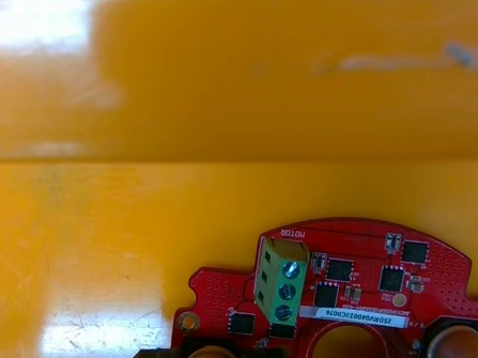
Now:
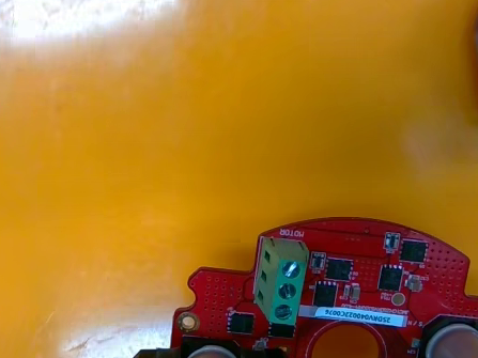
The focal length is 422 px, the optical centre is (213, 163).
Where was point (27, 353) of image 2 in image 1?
out of view
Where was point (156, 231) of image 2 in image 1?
out of view
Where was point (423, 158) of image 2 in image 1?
out of view
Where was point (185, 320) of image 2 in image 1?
moved
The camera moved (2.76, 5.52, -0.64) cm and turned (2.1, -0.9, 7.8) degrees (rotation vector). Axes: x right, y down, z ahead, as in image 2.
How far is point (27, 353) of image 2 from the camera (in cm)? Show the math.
In image 1: out of view, so can't triangulate
Depth ≈ 14.0 cm
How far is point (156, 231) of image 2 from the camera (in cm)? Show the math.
In image 1: out of view, so can't triangulate
Depth ≈ 12.7 cm
